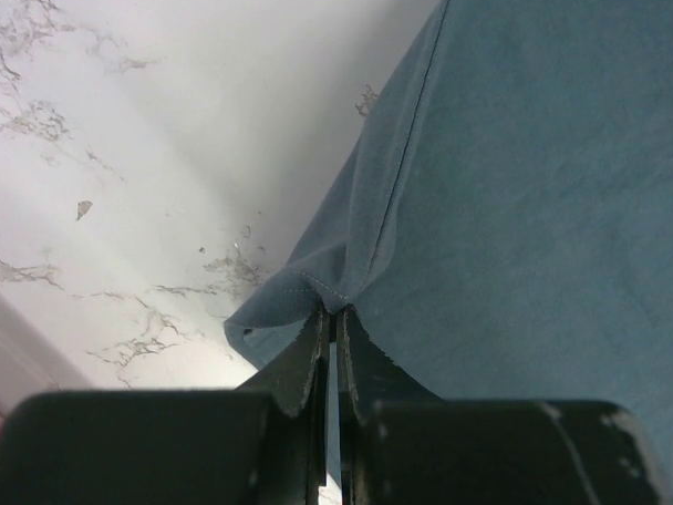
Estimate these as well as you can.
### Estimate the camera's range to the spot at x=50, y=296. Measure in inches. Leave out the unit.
9.1

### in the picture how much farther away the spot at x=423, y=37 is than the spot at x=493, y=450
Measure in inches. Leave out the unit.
6.1

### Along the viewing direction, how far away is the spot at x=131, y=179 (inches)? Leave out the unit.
8.4

